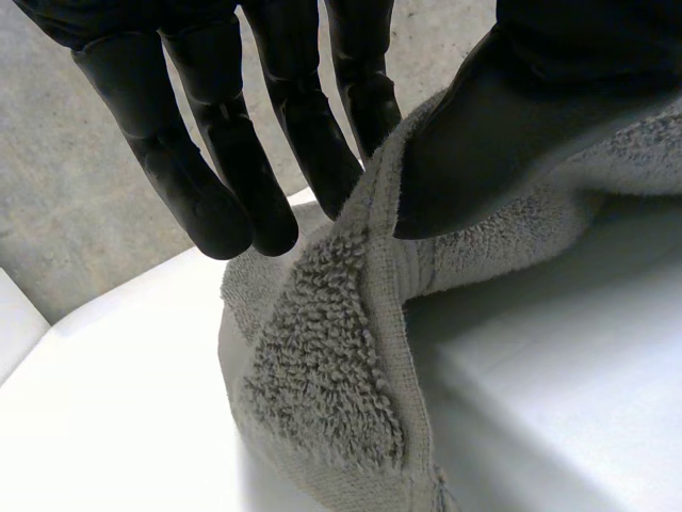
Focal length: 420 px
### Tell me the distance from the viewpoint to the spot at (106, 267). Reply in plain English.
The estimated depth of the spot at (106, 267) from the camera is 0.689 m.

